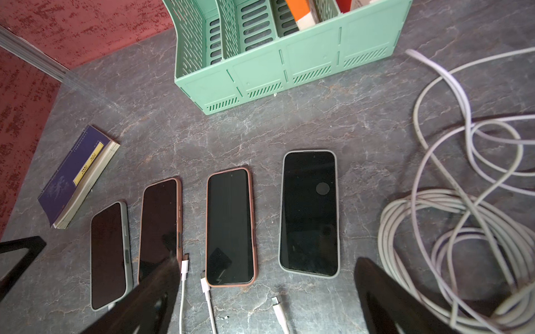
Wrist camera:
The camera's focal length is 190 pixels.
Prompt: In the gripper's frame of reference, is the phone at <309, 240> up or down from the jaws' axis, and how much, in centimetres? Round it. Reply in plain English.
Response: The TCP, moving up or down in gripper coordinates to center on the phone at <309, 240>, needs to go 10 centimetres down.

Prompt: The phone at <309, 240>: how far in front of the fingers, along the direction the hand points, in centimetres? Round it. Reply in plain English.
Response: The gripper's remaining advance to be level with the phone at <309, 240> is 11 centimetres.

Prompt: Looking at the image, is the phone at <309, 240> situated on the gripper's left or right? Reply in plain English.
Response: Measured against the claw, the phone at <309, 240> lies right.

